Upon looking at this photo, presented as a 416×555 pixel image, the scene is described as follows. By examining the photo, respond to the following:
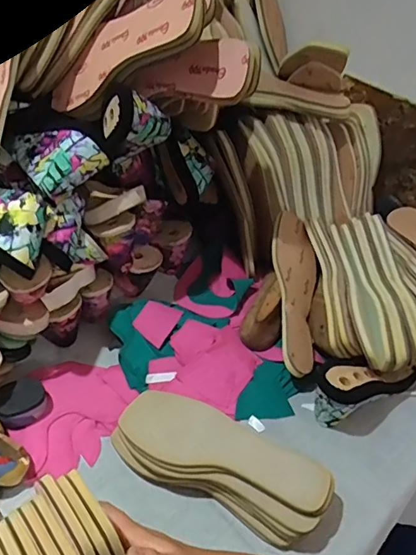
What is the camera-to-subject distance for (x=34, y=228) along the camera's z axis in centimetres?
52.8

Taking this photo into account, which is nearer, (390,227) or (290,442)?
(290,442)

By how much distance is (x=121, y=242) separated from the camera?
0.646 m

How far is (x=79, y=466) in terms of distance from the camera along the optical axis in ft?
1.892

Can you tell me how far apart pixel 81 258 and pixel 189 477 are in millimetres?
297

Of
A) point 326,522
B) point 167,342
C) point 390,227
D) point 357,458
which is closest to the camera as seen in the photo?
point 326,522

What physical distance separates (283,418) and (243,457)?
13.4cm

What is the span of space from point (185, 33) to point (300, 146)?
30.6 centimetres

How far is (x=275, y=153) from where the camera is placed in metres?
0.745

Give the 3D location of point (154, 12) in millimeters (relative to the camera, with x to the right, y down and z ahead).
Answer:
(-54, -270, 500)

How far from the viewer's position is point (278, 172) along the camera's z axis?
2.465ft

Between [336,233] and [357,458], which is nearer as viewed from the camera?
[357,458]

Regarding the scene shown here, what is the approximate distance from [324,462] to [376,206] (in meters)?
0.465

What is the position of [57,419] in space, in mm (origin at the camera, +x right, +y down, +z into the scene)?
(-193, 182, 613)

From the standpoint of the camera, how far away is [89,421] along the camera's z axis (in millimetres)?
616

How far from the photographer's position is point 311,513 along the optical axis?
19.80 inches

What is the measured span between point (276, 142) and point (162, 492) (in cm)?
51.6

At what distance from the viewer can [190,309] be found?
30.70 inches

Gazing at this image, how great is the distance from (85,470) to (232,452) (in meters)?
0.183

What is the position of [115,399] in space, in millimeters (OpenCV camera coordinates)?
(-123, 164, 642)

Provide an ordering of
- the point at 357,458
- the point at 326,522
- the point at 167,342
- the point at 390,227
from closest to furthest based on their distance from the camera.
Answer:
the point at 326,522, the point at 357,458, the point at 167,342, the point at 390,227

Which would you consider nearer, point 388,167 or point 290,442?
point 290,442

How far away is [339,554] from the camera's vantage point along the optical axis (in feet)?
1.767
